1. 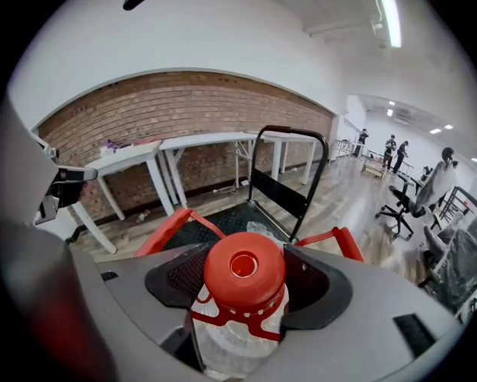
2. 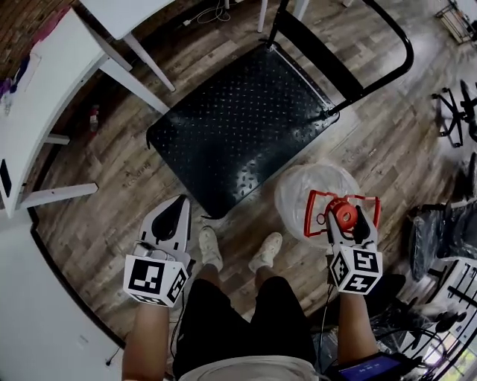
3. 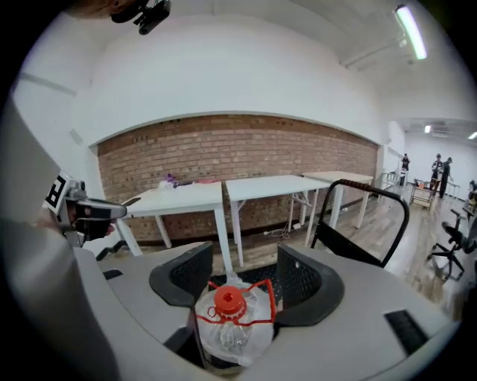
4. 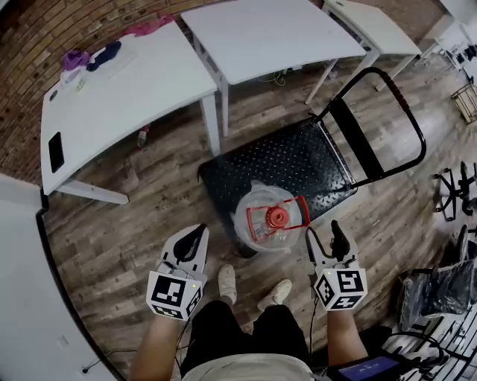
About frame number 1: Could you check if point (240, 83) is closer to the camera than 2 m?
yes
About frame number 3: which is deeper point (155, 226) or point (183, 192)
Point (155, 226) is farther.
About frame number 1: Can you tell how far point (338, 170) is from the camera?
Its depth is about 2.24 m.
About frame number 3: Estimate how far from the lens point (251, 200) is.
I'd estimate 1.30 m.
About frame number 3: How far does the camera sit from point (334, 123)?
Point (334, 123) sits about 1.15 m away.
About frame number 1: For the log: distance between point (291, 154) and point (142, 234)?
About 2.51 m, straight-line.
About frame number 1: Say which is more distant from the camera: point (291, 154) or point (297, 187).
It would be point (291, 154).
